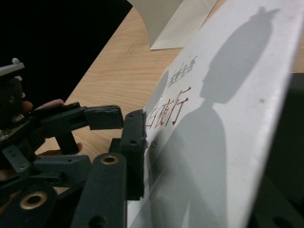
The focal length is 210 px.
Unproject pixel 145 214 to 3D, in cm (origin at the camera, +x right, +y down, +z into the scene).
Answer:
(-0.3, 4.2, 8.6)

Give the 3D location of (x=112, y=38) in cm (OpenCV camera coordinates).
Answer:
(-10.0, -19.1, 51.7)

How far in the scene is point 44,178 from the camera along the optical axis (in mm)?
139

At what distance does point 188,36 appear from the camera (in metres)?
0.293

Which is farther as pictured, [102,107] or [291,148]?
[102,107]

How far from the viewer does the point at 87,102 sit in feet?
1.323

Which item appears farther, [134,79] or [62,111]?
[134,79]

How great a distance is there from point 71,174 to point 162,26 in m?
0.297

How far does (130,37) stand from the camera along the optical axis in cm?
43.8

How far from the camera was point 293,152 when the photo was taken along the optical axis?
4.16 inches

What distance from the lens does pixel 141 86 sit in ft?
1.006

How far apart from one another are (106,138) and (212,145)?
0.241 metres

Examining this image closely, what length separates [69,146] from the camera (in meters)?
0.224

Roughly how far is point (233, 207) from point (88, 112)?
0.179 m

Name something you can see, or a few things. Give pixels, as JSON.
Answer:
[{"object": "book", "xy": [209, 118]}]

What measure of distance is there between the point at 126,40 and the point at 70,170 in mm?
364

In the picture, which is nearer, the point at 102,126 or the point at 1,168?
the point at 1,168

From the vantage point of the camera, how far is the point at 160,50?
324mm
